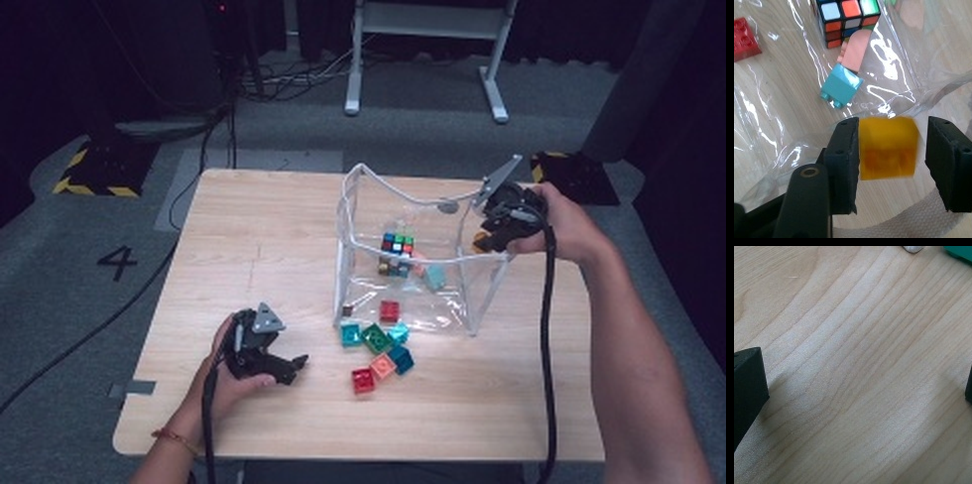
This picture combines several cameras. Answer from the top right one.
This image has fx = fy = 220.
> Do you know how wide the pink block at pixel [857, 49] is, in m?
0.025 m
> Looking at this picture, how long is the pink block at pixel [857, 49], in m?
0.042 m
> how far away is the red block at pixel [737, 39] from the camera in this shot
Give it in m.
0.209 m
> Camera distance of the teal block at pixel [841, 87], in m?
0.221 m
